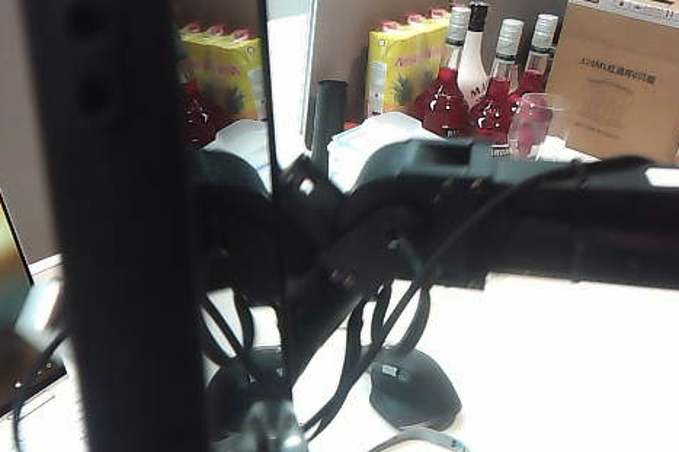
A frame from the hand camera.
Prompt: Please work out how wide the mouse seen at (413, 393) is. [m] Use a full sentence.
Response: Measured across, the mouse seen at (413, 393) comes to 0.084 metres.

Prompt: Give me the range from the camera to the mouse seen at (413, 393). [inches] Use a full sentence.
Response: The mouse seen at (413, 393) lies at roughly 25.1 inches from the camera.

